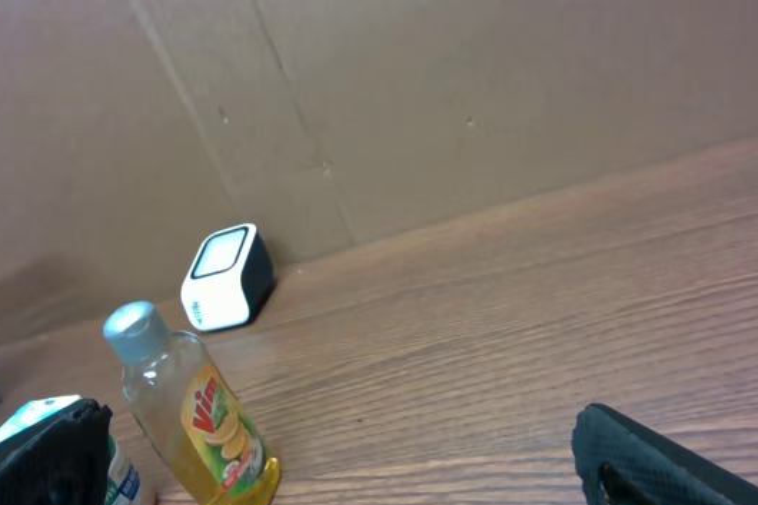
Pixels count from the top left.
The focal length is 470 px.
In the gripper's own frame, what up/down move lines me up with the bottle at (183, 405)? Down: 12.6 centimeters
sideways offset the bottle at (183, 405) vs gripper Left: 10.3 centimeters
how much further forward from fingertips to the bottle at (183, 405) ~14.2 centimeters
